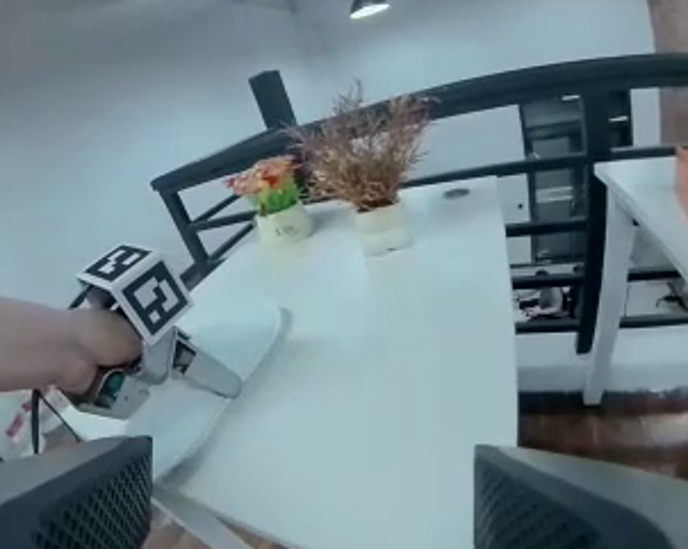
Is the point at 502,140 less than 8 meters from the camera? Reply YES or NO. YES
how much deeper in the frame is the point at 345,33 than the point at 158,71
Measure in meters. 1.91 meters farther.
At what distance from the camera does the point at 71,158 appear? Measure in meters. I'd say 1.99 meters.
